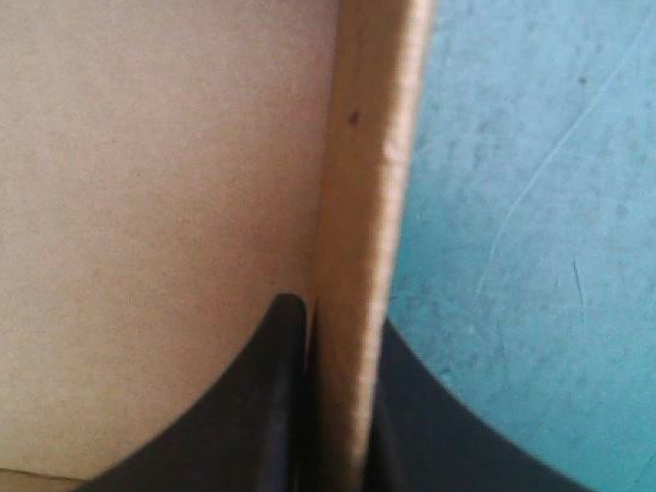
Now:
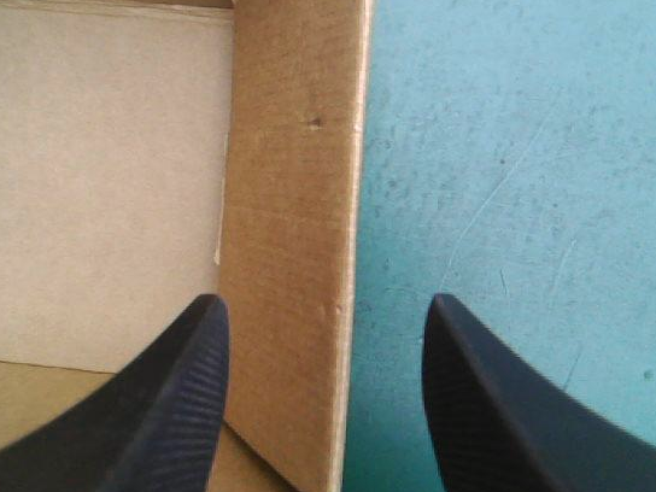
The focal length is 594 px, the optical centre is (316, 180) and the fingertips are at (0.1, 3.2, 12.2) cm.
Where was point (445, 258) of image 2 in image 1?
[485, 246]
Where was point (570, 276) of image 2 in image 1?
out of view
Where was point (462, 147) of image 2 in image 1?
[516, 58]
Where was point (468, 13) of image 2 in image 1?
out of view
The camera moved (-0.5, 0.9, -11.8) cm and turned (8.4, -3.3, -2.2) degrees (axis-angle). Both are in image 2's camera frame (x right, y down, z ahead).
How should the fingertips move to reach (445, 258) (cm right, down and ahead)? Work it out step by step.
Match in image 1: (485, 246)
Lens distortion: small
Corrected for the turn = (485, 246) rotated by (-8.4, 3.3, 2.2) degrees = (524, 346)
Shift in y = 346 - 258 = 88 px
Pixels from centre = 346 - 180 = 166 px
Depth = (focal length × move down - pixels from centre × move ahead) / shift = (594 × 0.9 - 166 × (-11.8)) / 88 = (534.6 - (-1958.8)) / 88 = 2493.4 / 88 = 28.3 cm
Right of the camera = (x - centre x) × depth / focal length = (445 - 316) × 28.3 / 594 = 6.1 cm
Down from the camera = (y - centre y) × depth / focal length = (258 - 180) × 28.3 / 594 = 3.7 cm
Offset = (right, down, depth) - fingertips = (6.1, 3.7, 28.3) - (0.1, 3.2, 12.2) = (6.0, 0.5, 16.1) cm
Between the fingers? no
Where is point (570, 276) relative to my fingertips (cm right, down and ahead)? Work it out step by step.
Match in image 1: out of view, so can't triangulate
Estimated depth ≈ 27.8 cm
Right of the camera = (x - centre x) × depth / focal length = (570 - 316) × 27.8 / 594 = 11.9 cm
Down from the camera = (y - centre y) × depth / focal length = (276 - 180) × 27.8 / 594 = 4.5 cm
Offset = (right, down, depth) - fingertips = (11.9, 4.5, 27.8) - (0.1, 3.2, 12.2) = (11.8, 1.3, 15.6) cm
Between the fingers? no
